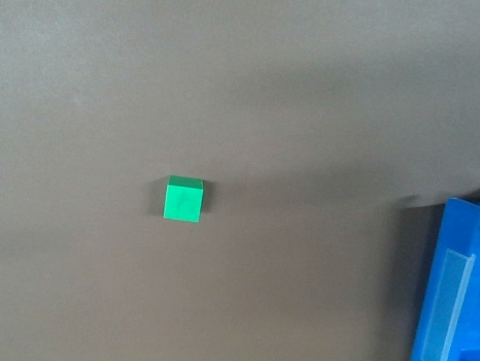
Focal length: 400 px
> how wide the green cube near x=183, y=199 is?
0.035 metres
